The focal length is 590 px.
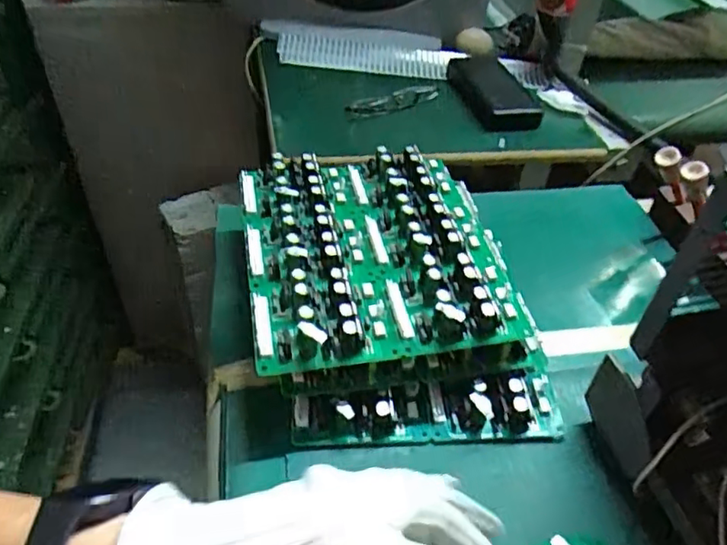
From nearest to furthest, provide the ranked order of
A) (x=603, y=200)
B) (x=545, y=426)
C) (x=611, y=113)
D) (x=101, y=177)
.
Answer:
1. (x=545, y=426)
2. (x=603, y=200)
3. (x=611, y=113)
4. (x=101, y=177)

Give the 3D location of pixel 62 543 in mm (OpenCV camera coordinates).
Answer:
(-124, 112, 249)

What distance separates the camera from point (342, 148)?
0.688 meters

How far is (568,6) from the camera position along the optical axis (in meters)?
0.765

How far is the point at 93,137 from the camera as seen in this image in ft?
3.330

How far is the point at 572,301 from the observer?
1.893 feet

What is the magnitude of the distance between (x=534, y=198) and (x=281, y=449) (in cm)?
33.7

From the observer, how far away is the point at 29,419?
3.012 ft

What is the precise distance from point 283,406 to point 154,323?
88.3cm

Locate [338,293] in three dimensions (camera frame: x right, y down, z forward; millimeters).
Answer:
(-15, 13, 372)

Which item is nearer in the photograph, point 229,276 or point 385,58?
point 229,276

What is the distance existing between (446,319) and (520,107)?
443 millimetres

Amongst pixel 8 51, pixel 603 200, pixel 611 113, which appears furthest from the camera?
pixel 611 113

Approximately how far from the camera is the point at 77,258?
1.022 m

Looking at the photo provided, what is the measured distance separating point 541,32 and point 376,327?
645mm

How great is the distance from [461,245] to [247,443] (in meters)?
0.197

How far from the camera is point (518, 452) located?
0.378 meters

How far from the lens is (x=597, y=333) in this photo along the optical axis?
1.485 feet

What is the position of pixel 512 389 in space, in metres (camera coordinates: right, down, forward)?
(0.097, 0.076, 0.383)

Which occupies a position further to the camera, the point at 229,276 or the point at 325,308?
the point at 229,276

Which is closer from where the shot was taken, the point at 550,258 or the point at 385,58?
the point at 550,258

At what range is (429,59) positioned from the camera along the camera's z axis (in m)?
0.831

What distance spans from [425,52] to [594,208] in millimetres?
406
